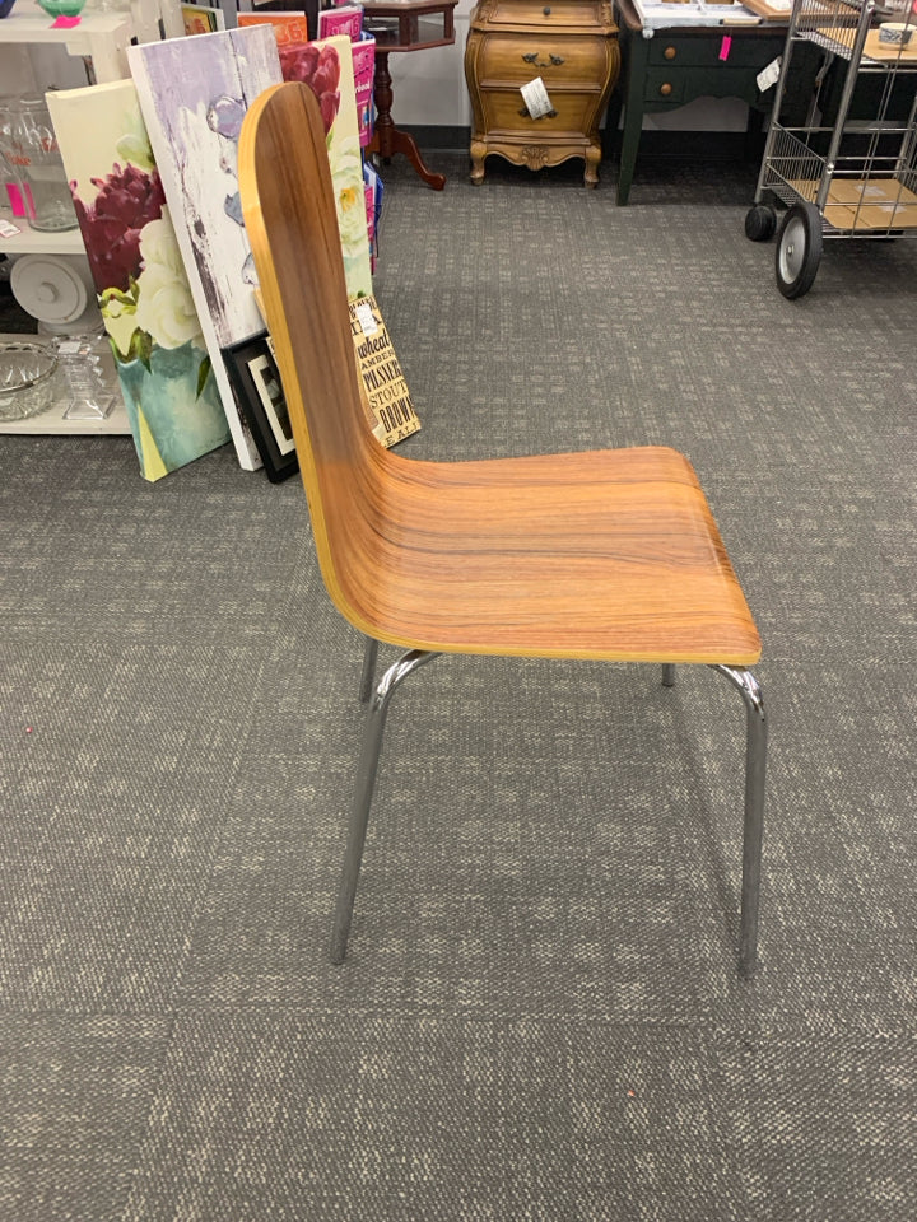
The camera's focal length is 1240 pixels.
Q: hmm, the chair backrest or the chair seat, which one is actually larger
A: The chair backrest.
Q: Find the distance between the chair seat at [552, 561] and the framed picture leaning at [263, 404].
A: 0.99 m.
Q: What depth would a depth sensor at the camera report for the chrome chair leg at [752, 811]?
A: 1.29 m.
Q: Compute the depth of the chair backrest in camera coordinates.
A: 1.09 m.
